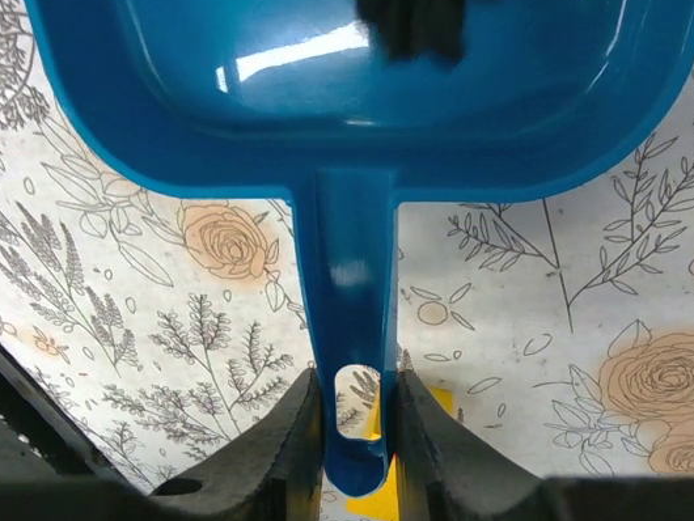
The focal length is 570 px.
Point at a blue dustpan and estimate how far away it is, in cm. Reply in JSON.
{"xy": [232, 94], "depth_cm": 12.6}
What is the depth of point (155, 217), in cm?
16.6
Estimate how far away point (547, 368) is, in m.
0.180
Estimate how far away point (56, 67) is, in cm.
10.7
